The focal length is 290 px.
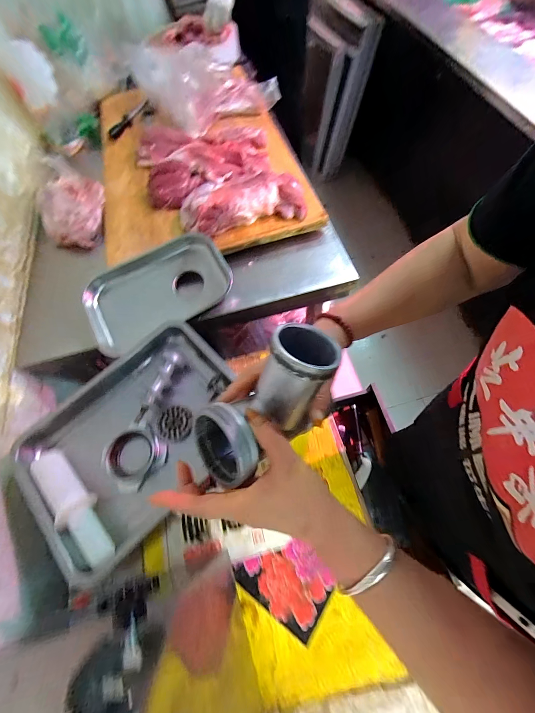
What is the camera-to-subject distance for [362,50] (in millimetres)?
1335

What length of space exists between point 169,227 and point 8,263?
393mm

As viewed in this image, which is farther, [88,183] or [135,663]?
[88,183]

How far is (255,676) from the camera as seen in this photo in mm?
394

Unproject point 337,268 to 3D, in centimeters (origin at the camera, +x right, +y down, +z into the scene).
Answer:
(16.2, -20.3, 65.9)

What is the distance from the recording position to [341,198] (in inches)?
59.39

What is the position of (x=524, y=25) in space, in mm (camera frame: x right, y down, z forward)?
(1231, -1585, 1370)

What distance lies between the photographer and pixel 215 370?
0.574 metres

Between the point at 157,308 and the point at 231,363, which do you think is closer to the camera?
the point at 231,363

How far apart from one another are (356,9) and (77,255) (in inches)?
62.69

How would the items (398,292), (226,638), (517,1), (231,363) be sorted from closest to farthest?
1. (398,292)
2. (226,638)
3. (231,363)
4. (517,1)

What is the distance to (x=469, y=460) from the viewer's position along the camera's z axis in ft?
0.999

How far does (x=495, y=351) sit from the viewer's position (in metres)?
0.233

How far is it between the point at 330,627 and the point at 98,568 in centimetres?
35.2

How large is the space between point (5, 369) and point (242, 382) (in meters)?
0.604

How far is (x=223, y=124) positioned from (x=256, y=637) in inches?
46.22

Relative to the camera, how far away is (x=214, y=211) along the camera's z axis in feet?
2.109

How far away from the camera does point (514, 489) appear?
21.0 cm

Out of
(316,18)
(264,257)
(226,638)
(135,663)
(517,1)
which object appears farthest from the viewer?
(517,1)

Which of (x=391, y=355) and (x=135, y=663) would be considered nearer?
(x=135, y=663)

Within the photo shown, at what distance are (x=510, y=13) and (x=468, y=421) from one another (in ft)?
7.494

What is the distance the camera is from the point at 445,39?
1379 millimetres

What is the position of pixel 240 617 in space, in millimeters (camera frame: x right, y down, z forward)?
(-41, 386, 424)
